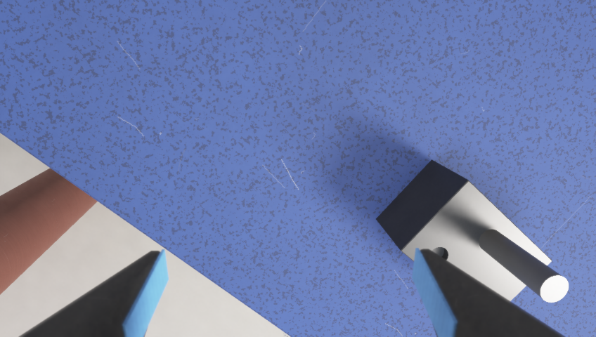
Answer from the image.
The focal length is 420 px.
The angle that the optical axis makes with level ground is 74 degrees.
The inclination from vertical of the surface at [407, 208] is 0 degrees.
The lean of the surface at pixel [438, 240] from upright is 90 degrees.
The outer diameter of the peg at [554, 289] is 16 millimetres.
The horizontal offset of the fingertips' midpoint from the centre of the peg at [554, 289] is 168 millimetres.
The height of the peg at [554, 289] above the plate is 63 millimetres.
